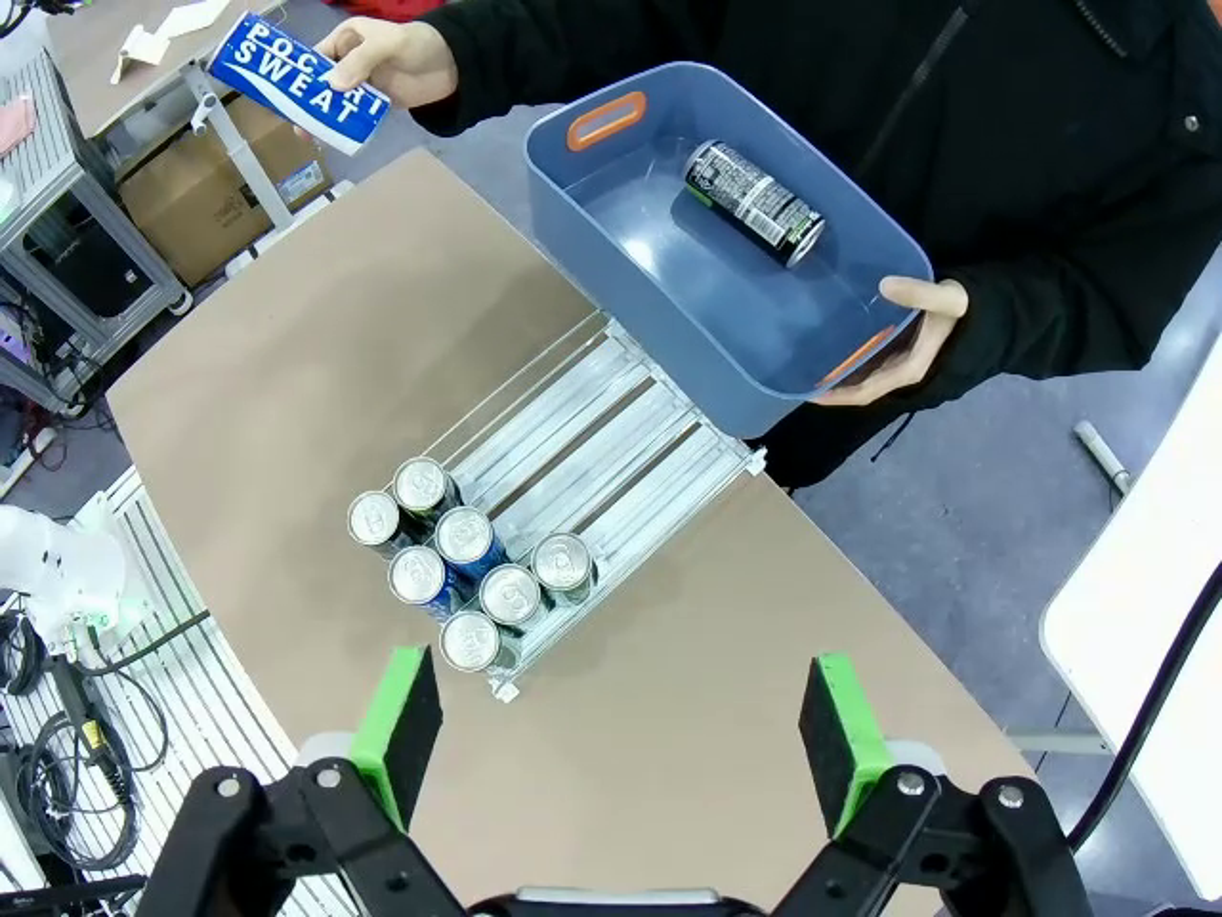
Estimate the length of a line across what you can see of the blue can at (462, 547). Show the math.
Actual size ≈ 5.2 cm
Edge pixels: (445, 561), (492, 524)
Size in pixels = √((492 - 445)² + (561 - 524)²) = 60 px
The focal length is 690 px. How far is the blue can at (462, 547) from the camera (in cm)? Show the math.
Depth = focal length · actual size / size in pixels = 690 · 5.2 / 60 = 59.8 cm
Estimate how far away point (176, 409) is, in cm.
79.0
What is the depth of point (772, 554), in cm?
72.5
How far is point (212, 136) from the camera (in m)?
1.616
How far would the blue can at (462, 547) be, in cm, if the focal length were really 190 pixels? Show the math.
Depth = focal length · actual size / size in pixels = 190 · 5.2 / 60 = 16.5 cm
